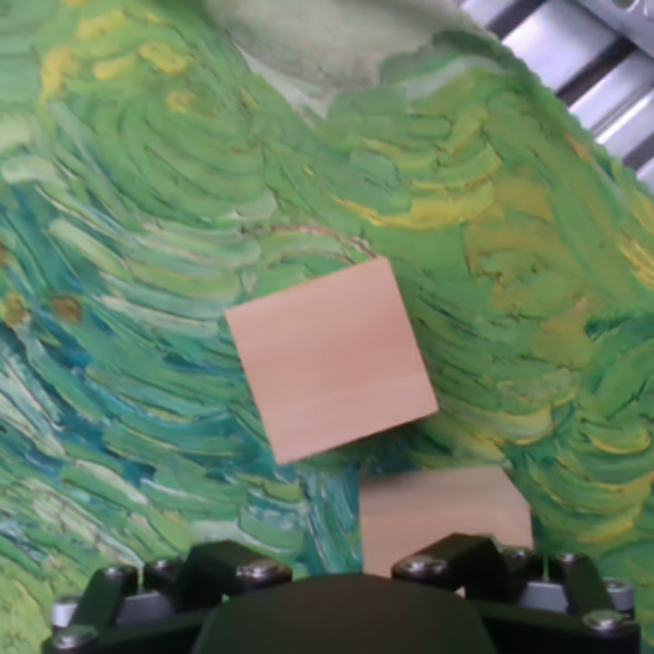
Input: how wide would u say the light tan block located at (324,336) is
(in inches)
Output: Approx. 2.4 inches.
